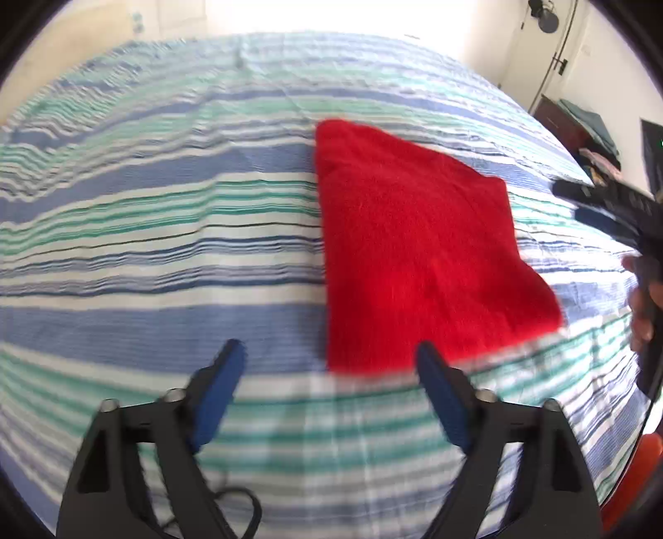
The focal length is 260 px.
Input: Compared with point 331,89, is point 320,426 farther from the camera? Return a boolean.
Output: false
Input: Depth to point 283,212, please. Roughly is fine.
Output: 228 mm
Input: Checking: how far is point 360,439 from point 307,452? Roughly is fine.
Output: 36 mm
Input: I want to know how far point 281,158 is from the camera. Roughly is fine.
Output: 267 mm
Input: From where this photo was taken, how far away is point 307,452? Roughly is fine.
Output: 136 mm
